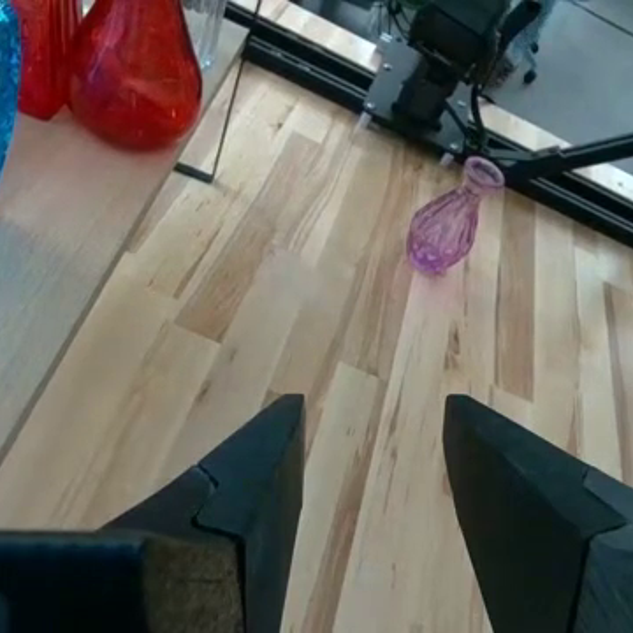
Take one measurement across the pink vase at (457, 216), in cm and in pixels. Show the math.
Actual size ≈ 11.5 cm
Endpoints: (413, 263), (501, 172)
Size in pixels = √((501 − 413)² + (263 − 172)²) = 127 px
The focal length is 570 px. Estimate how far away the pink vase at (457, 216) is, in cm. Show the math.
Distance from the camera = focal length × actual size / size in pixels = 570 × 11.5 / 127 = 51.6 cm
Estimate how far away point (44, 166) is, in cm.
27.3
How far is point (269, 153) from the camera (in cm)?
57.5
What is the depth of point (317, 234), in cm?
52.9
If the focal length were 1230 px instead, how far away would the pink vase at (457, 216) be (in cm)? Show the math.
Distance from the camera = focal length × actual size / size in pixels = 1230 × 11.5 / 127 = 111.4 cm
